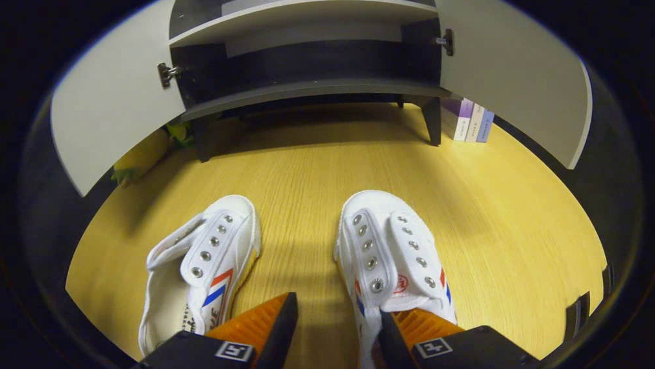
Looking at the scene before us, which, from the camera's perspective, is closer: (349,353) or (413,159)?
(349,353)

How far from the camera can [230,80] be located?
48.3 centimetres

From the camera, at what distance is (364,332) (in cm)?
9.4

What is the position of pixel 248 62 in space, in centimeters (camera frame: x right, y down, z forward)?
(-22.0, -40.0, 45.8)

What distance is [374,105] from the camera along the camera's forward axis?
568 millimetres

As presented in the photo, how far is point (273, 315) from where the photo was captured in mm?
103

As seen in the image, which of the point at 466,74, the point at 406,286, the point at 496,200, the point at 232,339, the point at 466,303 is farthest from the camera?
the point at 496,200

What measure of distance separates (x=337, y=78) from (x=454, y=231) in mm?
338

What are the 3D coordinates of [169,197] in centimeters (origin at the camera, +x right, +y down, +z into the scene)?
(-29.5, 1.8, 30.4)

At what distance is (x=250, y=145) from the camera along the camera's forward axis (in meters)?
0.414

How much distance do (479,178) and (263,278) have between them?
351 millimetres

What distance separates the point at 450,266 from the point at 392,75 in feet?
1.353

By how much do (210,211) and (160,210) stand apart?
183 mm

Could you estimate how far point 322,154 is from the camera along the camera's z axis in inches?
13.99

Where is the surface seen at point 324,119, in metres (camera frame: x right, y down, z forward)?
(-0.008, -0.183, 0.489)

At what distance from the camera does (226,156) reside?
15.38 inches

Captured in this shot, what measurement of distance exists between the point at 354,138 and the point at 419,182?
6.77 inches

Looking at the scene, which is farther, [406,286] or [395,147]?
[395,147]

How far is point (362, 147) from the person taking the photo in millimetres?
362

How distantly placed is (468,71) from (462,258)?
0.267 meters

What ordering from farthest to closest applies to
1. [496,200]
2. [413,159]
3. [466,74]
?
[413,159], [496,200], [466,74]

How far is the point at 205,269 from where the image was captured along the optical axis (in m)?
0.123

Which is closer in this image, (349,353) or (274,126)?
(349,353)
